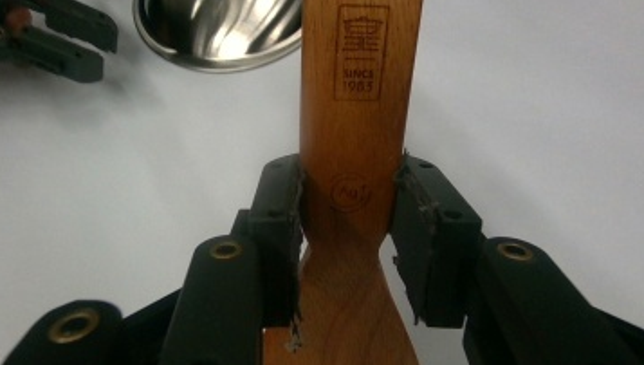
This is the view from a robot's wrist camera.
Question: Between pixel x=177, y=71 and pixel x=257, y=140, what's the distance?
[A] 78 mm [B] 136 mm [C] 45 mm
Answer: A

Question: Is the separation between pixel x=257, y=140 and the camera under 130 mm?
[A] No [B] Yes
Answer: A

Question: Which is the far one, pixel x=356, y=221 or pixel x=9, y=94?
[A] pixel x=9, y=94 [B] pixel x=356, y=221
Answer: A

